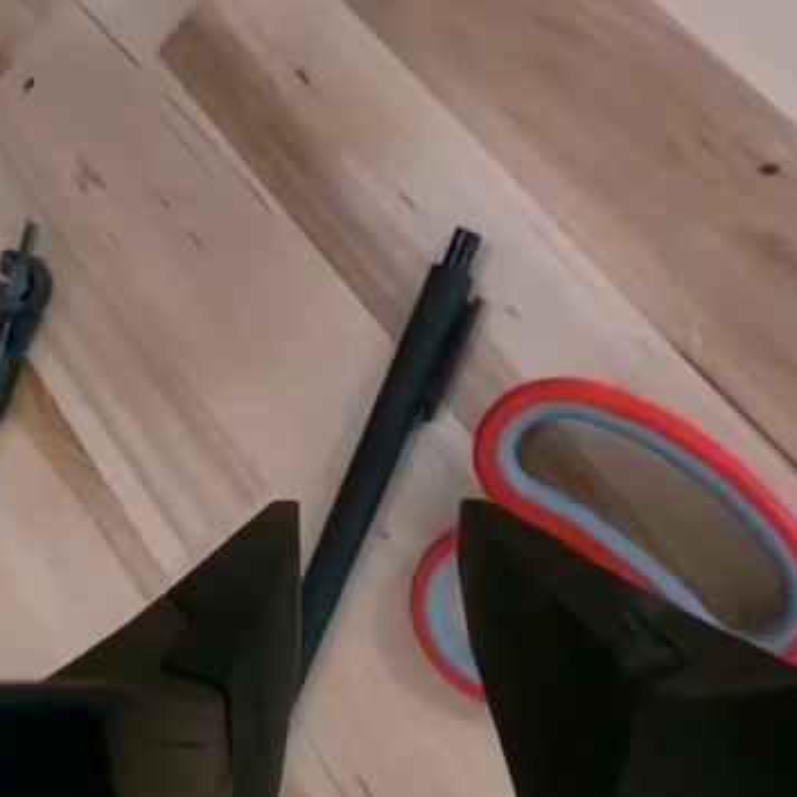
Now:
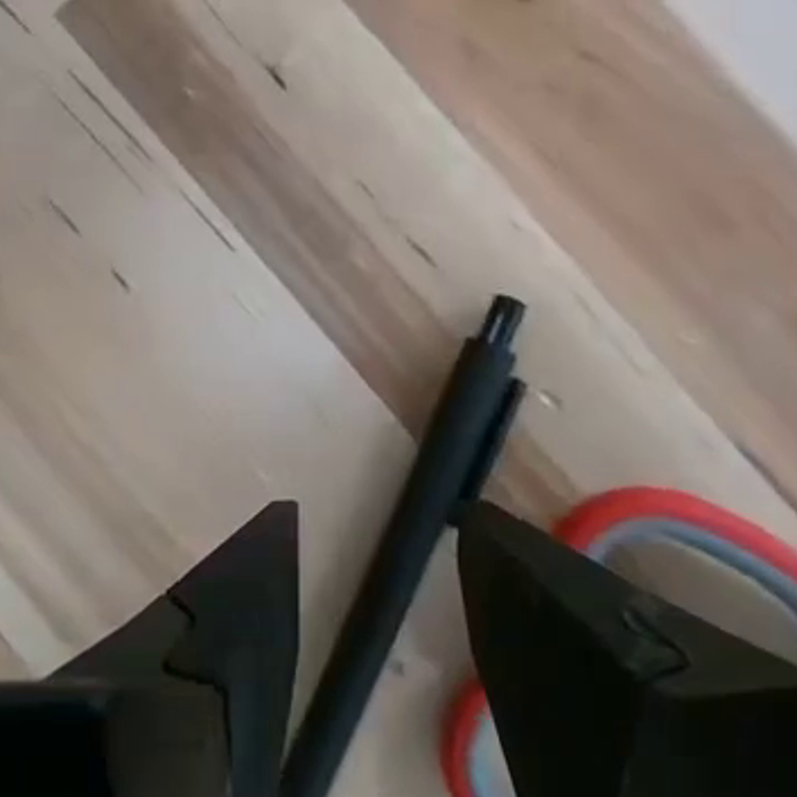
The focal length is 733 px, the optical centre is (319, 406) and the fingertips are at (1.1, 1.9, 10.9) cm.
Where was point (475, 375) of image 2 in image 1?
[438, 294]
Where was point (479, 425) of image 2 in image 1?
[441, 331]
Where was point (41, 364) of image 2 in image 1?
[145, 305]
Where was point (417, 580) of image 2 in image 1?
[394, 465]
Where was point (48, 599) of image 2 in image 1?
[148, 475]
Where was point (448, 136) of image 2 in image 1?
[432, 108]
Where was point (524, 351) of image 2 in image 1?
[486, 273]
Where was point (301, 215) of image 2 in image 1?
[319, 182]
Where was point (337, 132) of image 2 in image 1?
[346, 114]
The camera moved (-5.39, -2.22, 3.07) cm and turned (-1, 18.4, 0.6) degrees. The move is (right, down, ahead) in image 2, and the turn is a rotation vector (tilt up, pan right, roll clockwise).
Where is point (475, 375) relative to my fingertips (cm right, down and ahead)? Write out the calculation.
Same point in image 1: (438, 294)
Lens distortion: small
Without the rotation = (438, 294) rotated by (1, -18.4, -0.6) degrees = (199, 281)
Parallax in x = 199 - 475 = -276 px
Pixels from centre = 199 - 319 = -120 px
Depth = (focal length * move right - pixels from centre * move ahead) / parallax = (733 * (-5.39) - (-120) * 3.07) / (-276) = (-3950.87 - (-368.4)) / (-276) = -3582.47 / (-276) = 13.0 cm
Right of the camera = (x - centre x) * depth / focal length = (475 - 319) * 13.0 / 733 = 2.8 cm
Down from the camera = (y - centre y) * depth / focal length = (375 - 406) * 13.0 / 733 = -0.5 cm
Offset = (right, down, depth) - fingertips = (2.8, -0.5, 13.0) - (1.1, 1.9, 10.9) = (1.7, -2.4, 2.1) cm
If I closed now, would that point be between the fingertips? no
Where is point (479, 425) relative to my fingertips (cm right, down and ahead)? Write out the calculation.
Same point in image 1: (441, 331)
Lens distortion: small
Without the rotation = (441, 331) rotated by (1, -18.4, -0.6) degrees = (203, 318)
Parallax in x = 203 - 479 = -276 px
Pixels from centre = 203 - 319 = -116 px
Depth = (focal length * move right - pixels from centre * move ahead) / parallax = (733 * (-5.39) - (-116) * 3.07) / (-276) = (-3950.87 - (-356.12)) / (-276) = -3594.75 / (-276) = 13.0 cm
Right of the camera = (x - centre x) * depth / focal length = (479 - 319) * 13.0 / 733 = 2.8 cm
Down from the camera = (y - centre y) * depth / focal length = (425 - 406) * 13.0 / 733 = 0.3 cm
Offset = (right, down, depth) - fingertips = (2.8, 0.3, 13.0) - (1.1, 1.9, 10.9) = (1.7, -1.6, 2.1) cm
If I closed now, would that point be between the fingertips? no
